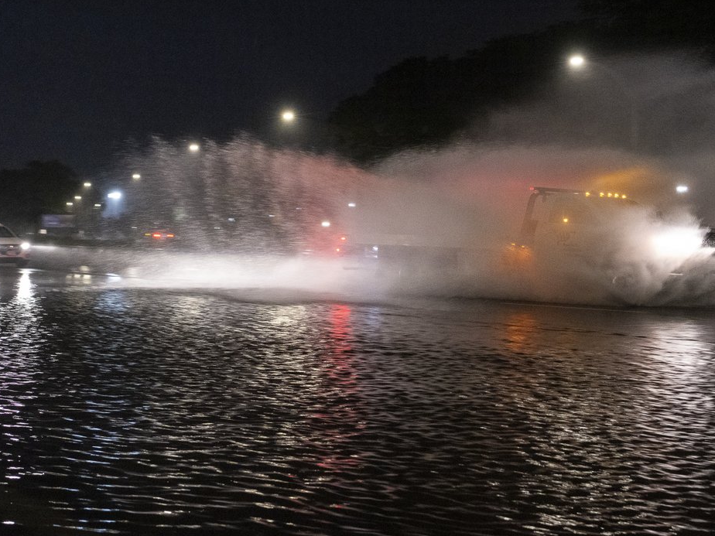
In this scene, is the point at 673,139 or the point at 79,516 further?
the point at 673,139

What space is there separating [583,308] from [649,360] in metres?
6.75

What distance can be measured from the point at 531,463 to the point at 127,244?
59.8 metres

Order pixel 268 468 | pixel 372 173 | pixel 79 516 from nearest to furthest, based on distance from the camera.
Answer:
pixel 79 516, pixel 268 468, pixel 372 173

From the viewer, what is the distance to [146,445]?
752 cm

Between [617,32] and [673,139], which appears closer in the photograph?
[673,139]

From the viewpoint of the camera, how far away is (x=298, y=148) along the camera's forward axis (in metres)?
53.7

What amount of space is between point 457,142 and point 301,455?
33.8 meters

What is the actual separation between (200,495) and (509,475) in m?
1.83

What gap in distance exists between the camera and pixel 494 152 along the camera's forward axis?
3216 cm

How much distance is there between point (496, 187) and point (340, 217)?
6.73 meters

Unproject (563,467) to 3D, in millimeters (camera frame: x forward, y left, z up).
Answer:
(6819, -1268, -1228)

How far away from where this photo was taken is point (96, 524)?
556 centimetres

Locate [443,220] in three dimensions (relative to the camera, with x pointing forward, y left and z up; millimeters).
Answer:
(29219, -2247, 1241)

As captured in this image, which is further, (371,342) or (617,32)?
(617,32)

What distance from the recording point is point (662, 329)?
50.6 ft

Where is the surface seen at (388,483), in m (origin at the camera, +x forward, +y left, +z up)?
(6.46, -0.18, -1.25)

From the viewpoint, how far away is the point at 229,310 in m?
18.6

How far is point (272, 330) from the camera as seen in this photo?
15.2m

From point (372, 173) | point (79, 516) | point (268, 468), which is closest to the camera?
point (79, 516)

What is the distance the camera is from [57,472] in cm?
673

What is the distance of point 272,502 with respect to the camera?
5.99m

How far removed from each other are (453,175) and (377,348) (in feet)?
59.3
